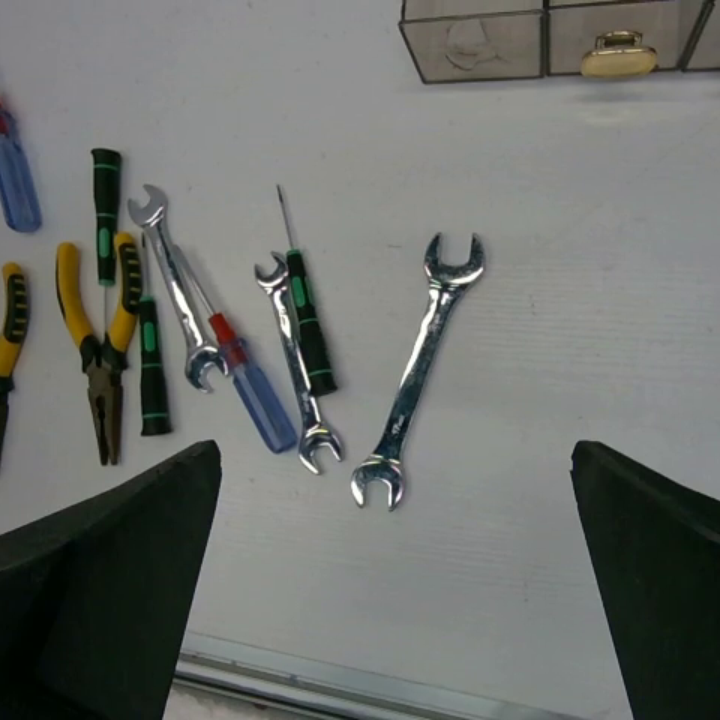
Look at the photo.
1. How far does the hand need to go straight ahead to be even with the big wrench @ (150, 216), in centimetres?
28 centimetres.
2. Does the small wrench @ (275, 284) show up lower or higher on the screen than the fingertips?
Higher.
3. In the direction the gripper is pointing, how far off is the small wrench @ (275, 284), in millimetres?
222 millimetres.
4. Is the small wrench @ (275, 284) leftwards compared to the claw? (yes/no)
Yes.
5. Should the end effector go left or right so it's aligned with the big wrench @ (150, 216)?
Left.
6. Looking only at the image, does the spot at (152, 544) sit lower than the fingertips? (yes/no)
Yes.
